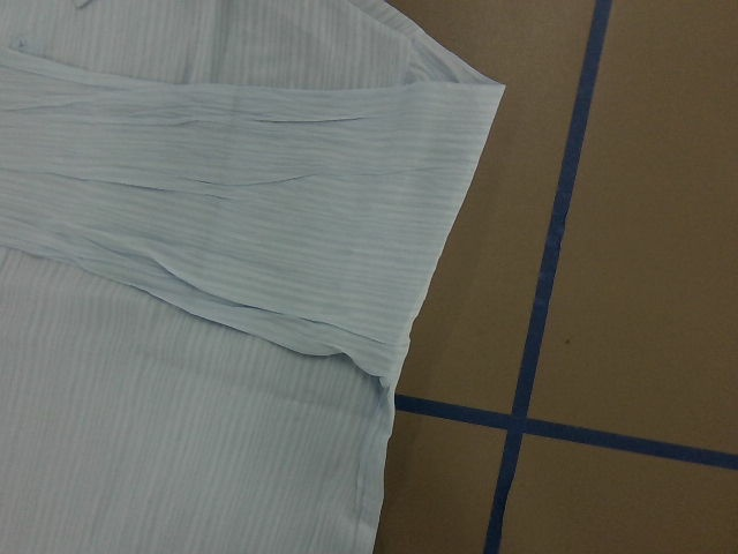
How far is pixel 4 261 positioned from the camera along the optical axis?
0.327 m

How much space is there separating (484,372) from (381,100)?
0.180 meters

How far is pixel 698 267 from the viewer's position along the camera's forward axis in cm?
33.4

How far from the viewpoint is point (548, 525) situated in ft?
1.106

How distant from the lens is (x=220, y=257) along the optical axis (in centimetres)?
32.8

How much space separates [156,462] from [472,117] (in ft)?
0.942

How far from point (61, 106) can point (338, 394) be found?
0.245m

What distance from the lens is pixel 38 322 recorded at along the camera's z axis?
328mm

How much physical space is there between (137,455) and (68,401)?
0.054 meters

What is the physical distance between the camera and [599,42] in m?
0.331

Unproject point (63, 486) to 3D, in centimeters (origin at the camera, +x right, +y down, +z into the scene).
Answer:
(-19.3, 13.3, 33.4)

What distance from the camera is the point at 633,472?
337 mm

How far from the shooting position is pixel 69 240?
1.074 feet

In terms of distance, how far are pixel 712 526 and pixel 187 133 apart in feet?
1.354

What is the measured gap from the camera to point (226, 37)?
0.328m

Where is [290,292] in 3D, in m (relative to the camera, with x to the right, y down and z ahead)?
(-0.049, 0.011, 0.328)

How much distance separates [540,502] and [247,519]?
0.607 feet

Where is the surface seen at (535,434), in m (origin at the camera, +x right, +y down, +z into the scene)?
(0.104, 0.100, 0.336)
